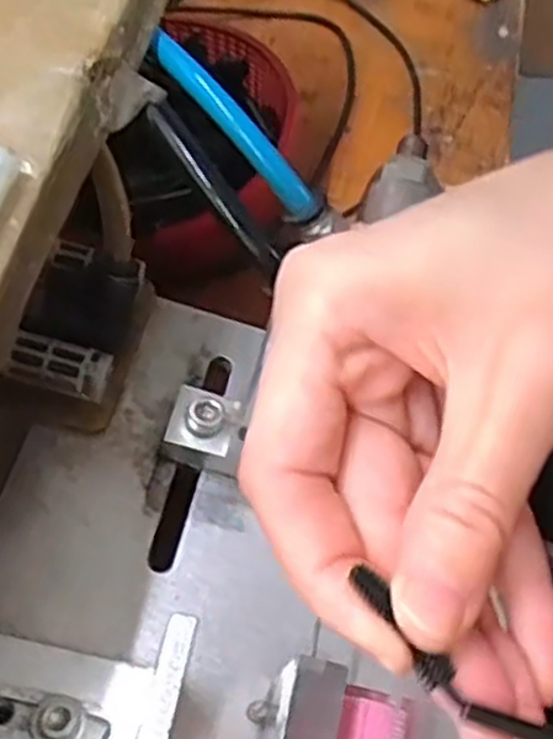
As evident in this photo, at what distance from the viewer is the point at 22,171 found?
20.3 centimetres

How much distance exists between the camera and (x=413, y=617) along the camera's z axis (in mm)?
144

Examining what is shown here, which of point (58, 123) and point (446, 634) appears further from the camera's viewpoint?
point (58, 123)

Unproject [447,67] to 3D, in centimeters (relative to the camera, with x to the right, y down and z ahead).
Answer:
(8.6, -15.1, 42.8)

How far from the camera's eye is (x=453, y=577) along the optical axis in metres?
0.147

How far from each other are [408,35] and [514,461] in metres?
0.352

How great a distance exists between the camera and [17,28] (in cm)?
23.5

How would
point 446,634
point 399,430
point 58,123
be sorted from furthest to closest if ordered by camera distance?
point 58,123 → point 399,430 → point 446,634

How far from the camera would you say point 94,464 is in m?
0.264

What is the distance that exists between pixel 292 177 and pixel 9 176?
77 mm

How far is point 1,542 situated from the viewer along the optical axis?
0.817 ft

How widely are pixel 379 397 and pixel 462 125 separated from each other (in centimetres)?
27.8

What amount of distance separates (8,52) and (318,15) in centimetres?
27.6

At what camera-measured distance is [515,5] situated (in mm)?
455

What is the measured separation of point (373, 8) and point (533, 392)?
372mm

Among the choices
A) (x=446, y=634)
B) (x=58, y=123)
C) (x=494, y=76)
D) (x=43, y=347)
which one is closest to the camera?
(x=446, y=634)

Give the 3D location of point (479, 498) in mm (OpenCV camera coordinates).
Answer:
(36, 23, 150)

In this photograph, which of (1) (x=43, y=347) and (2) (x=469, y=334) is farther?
(1) (x=43, y=347)

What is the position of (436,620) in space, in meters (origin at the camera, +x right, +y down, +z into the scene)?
(0.027, 0.042, 0.143)

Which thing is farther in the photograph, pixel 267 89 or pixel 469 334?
pixel 267 89

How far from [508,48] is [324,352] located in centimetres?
34.3

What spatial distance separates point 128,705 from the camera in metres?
0.227

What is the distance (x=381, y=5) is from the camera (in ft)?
1.520
